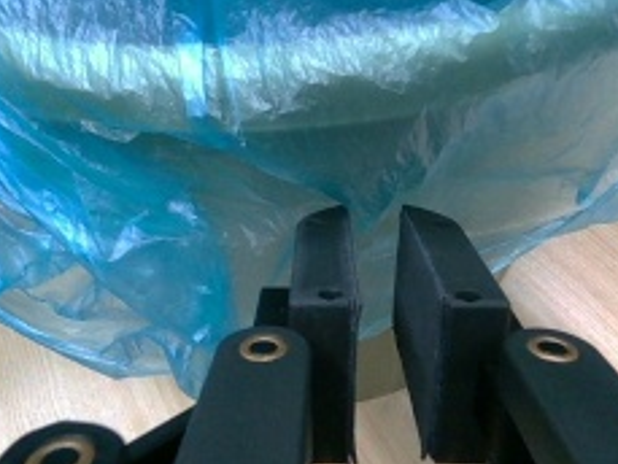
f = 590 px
Between the surface at [600, 314] and the surface at [500, 322], the object deeper in the scene is the surface at [600, 314].
From the viewpoint of this photo, the surface at [576, 287] is 10.9 inches away.
Relative to the camera, the surface at [576, 400] sits at a depth of 2.4 inches.
Relative to the camera, the surface at [214, 454] sits at a depth of 2.1 inches.
Looking through the camera, the surface at [514, 370] is about 2.7 inches away.
The camera is separated from the surface at [495, 352] by 3.0 inches.
A straight line from the surface at [600, 314] to the surface at [576, 287] would be 0.6 inches long.
The vector from the surface at [214, 454] to the surface at [576, 400] has a length of 1.5 inches.
